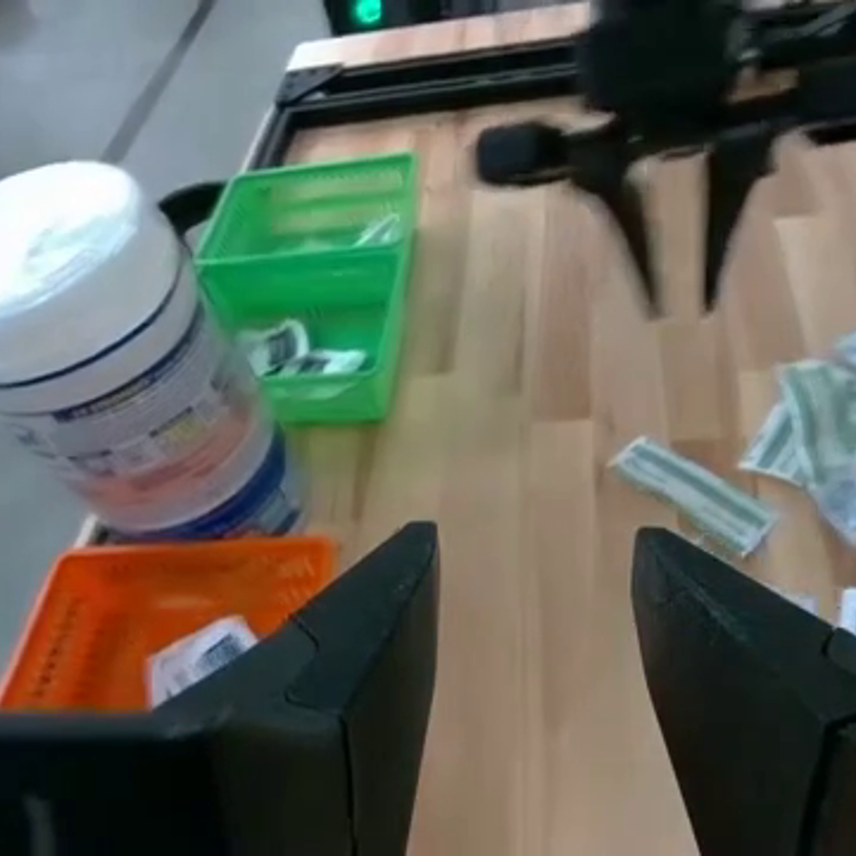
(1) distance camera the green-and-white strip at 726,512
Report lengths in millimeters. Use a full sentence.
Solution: In this image, the depth of the green-and-white strip at 726,512 is roughly 421 millimetres.
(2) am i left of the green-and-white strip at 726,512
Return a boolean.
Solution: true
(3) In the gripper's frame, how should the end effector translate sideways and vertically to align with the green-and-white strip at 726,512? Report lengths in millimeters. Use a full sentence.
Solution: To line the gripper up with the green-and-white strip at 726,512 in its own frame, it should move 123 millimetres to the right and 128 millimetres down.
